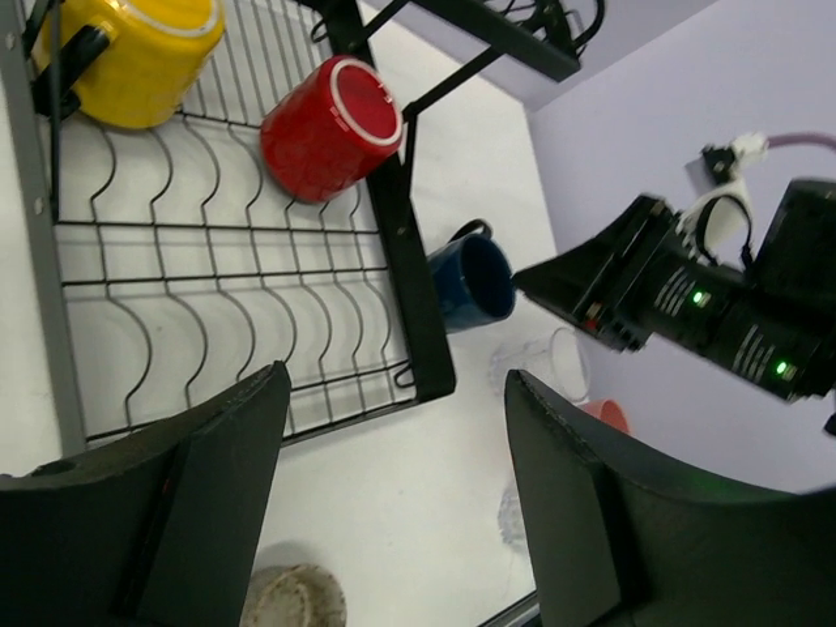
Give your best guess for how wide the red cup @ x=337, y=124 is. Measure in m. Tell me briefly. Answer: The physical width of the red cup @ x=337, y=124 comes out to 0.081 m.
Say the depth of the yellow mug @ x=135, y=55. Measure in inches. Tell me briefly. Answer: Measured from the camera, the yellow mug @ x=135, y=55 is 11.0 in away.
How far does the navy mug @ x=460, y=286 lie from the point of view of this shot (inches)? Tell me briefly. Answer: Measured from the camera, the navy mug @ x=460, y=286 is 18.3 in away.
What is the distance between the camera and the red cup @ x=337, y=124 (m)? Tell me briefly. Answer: The distance from the camera to the red cup @ x=337, y=124 is 0.364 m.
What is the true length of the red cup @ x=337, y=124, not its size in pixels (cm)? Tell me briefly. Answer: End to end, the red cup @ x=337, y=124 spans about 11.3 cm.
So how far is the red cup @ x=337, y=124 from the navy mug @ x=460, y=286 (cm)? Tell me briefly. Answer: Between the red cup @ x=337, y=124 and the navy mug @ x=460, y=286, the distance is 17.8 cm.
